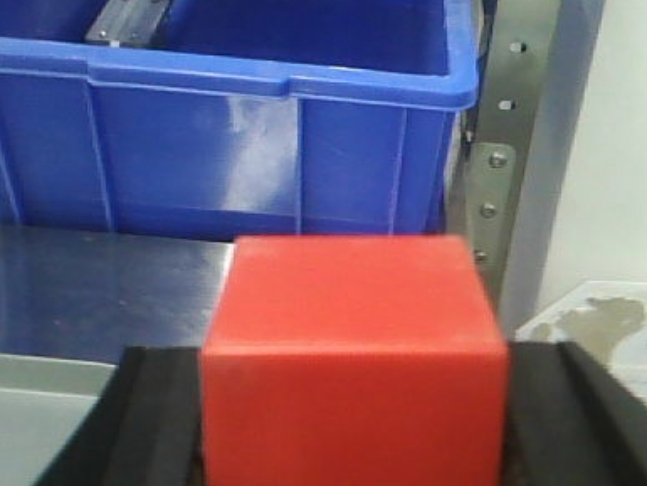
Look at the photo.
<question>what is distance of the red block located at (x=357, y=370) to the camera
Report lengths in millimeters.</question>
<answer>92 millimeters.</answer>
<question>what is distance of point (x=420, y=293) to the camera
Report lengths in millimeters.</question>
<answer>105 millimeters.</answer>
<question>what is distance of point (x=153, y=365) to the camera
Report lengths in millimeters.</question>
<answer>110 millimeters.</answer>
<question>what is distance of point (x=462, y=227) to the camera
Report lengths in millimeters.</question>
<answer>589 millimeters.</answer>
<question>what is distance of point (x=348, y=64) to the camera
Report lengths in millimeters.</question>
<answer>803 millimeters.</answer>
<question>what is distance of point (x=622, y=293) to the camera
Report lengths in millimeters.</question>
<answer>794 millimeters.</answer>
